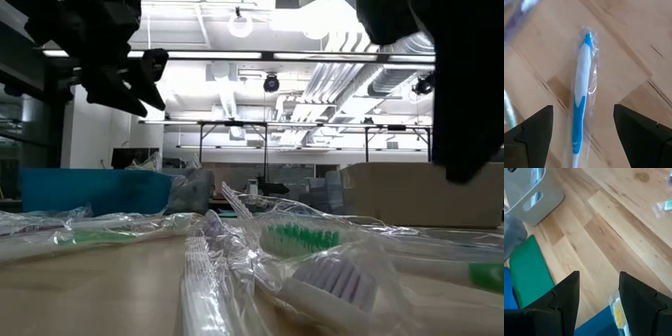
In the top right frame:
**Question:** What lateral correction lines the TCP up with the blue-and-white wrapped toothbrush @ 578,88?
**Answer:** It comes to 0.4 centimetres to the left.

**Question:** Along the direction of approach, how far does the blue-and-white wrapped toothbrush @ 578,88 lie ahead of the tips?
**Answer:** 3.9 centimetres ahead.

